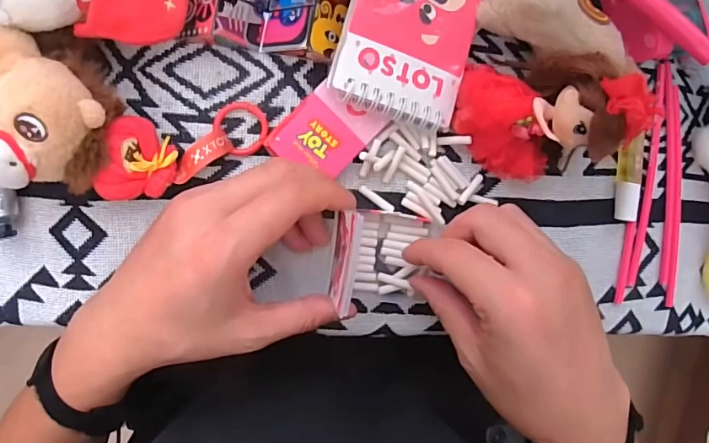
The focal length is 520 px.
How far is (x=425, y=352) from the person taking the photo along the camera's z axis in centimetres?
34.2

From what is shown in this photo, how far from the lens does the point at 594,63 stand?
10.58 inches

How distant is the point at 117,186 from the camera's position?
267 mm

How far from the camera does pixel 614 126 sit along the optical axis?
0.276 m

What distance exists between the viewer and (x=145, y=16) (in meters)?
0.256

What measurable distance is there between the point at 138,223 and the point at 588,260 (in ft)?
1.035

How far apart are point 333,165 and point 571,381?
182mm

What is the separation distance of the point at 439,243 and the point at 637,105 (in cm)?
14.1

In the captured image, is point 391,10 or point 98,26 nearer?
point 98,26

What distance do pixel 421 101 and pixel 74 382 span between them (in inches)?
10.45

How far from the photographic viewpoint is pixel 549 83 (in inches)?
12.02

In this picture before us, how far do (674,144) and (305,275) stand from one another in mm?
306

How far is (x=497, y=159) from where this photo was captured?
32.1cm

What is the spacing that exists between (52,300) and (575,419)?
12.85 inches

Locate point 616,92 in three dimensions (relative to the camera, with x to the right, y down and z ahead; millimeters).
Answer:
(150, -73, 262)

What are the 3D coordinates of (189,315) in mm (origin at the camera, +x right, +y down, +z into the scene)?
(-82, 47, 246)

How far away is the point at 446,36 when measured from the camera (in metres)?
0.304

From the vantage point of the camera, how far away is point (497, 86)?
30.1 centimetres

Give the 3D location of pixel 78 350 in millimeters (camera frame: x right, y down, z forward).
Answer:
(-157, 74, 263)
